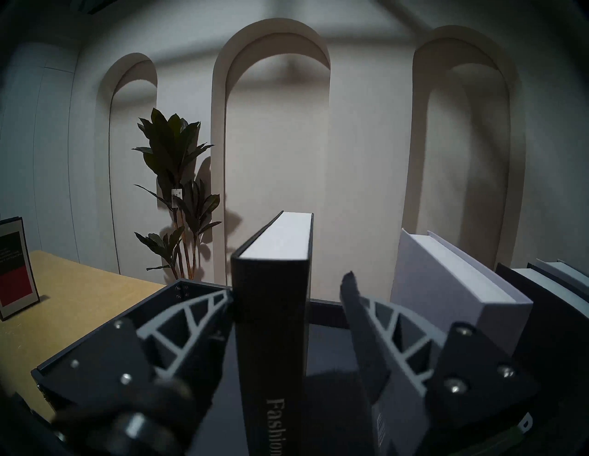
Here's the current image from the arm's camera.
Query: The spot at (x=117, y=230) or the spot at (x=438, y=103), farther from camera? Return JSON.
Result: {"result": "spot at (x=117, y=230)"}
Query: Which is farther out, the spot at (x=353, y=395) or the spot at (x=318, y=264)? Return JSON.
Result: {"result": "spot at (x=318, y=264)"}
Query: Compute the depth of the spot at (x=251, y=89) in camera coordinates. Answer in meters. Return JSON.
Result: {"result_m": 1.56}
Query: Say the depth of the spot at (x=385, y=209). Answer in meters. Return JSON.
Result: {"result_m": 1.35}
Query: Looking at this photo, what's the depth of the spot at (x=401, y=111), in meters? Return JSON.
Result: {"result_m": 1.22}
Query: dist the spot at (x=401, y=111) to the spot at (x=117, y=230), in meters? Return JSON.
Result: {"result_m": 2.63}
